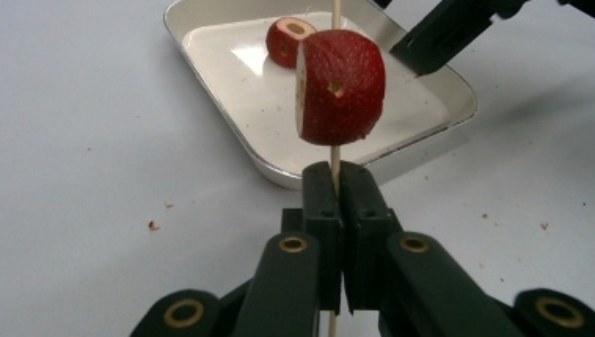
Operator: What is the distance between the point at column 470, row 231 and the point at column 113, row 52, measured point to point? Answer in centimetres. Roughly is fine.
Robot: 21
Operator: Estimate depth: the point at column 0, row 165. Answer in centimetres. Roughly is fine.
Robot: 14
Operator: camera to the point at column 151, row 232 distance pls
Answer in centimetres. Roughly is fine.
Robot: 13
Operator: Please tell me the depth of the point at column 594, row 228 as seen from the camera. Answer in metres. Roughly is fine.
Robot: 0.18
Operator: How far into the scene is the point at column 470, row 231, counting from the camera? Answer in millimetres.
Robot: 163
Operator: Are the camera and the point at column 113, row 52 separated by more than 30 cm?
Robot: No.
